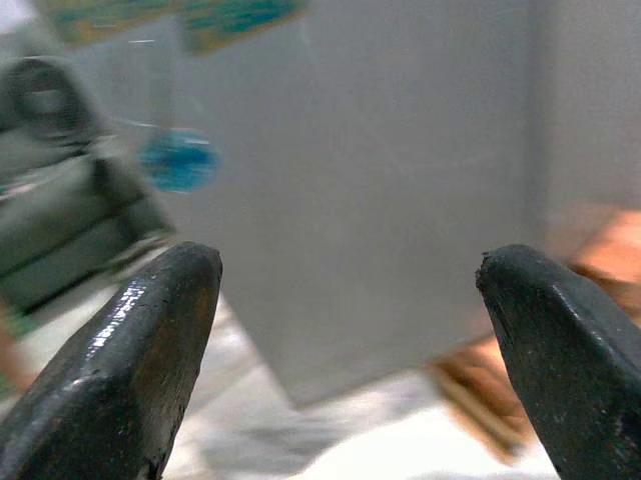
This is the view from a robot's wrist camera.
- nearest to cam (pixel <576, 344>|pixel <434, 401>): Pixel <576, 344>
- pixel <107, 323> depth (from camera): 0.06 metres
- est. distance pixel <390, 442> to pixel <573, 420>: 0.84 metres
